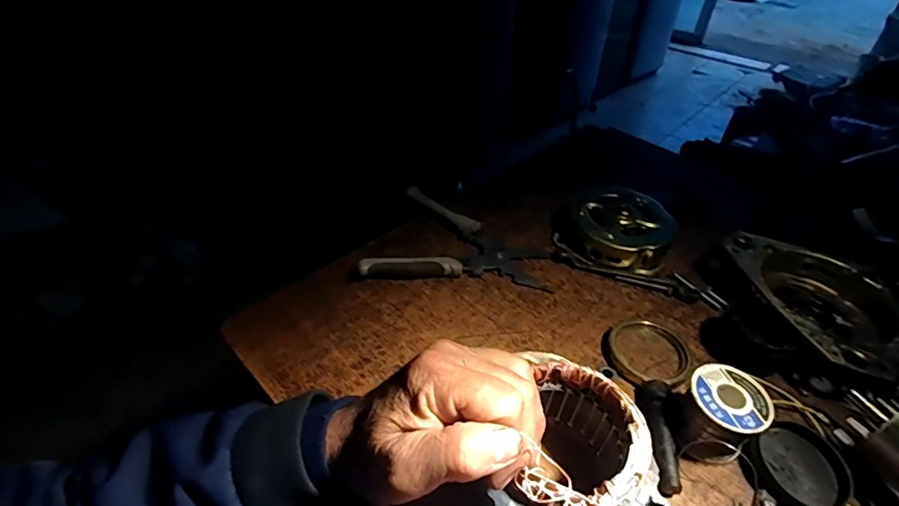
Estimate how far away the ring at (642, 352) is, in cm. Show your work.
Opposite edges: (602, 350), (689, 350)
True span across the view ~ 7.4 cm
Span in the image = 689 - 602 = 87 px
Focal length ~ 470 px
Depth = focal length * true span / span in the image = 470 * 7.4 / 87 = 40.0 cm
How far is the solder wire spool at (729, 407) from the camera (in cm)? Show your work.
Opposite edges: (672, 419), (774, 419)
True span across the view ~ 7.3 cm
Span in the image = 774 - 672 = 102 px
Depth = focal length * true span / span in the image = 470 * 7.3 / 102 = 33.6 cm
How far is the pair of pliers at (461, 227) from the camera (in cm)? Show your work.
Opposite edges: (361, 276), (553, 291)
True span across the view ~ 19.9 cm
Span in the image = sqrt((553 - 361)**2 + (291 - 276)**2) = 193 px
Depth = focal length * true span / span in the image = 470 * 19.9 / 193 = 48.5 cm
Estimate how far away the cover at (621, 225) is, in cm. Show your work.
Opposite edges: (568, 228), (676, 228)
True span across the view ~ 11.8 cm
Span in the image = 676 - 568 = 108 px
Depth = focal length * true span / span in the image = 470 * 11.8 / 108 = 51.4 cm
